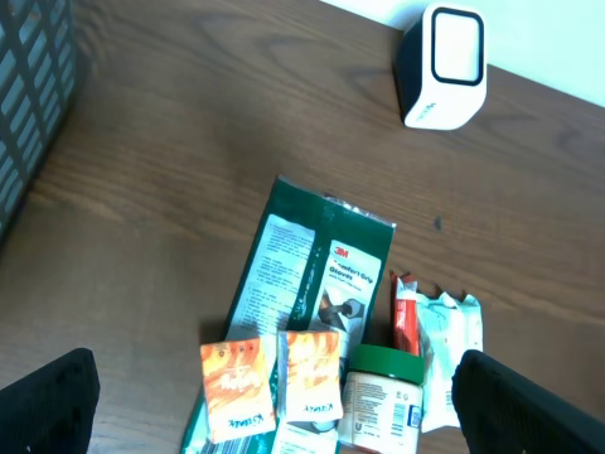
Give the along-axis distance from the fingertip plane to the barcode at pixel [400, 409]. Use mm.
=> ~163mm.
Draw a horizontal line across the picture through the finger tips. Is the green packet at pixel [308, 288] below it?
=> No.
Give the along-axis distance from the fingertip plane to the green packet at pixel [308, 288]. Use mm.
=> ~264mm.
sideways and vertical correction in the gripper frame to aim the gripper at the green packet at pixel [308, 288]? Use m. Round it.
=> Right by 0.03m and down by 0.16m.
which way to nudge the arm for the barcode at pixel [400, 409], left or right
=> Right.
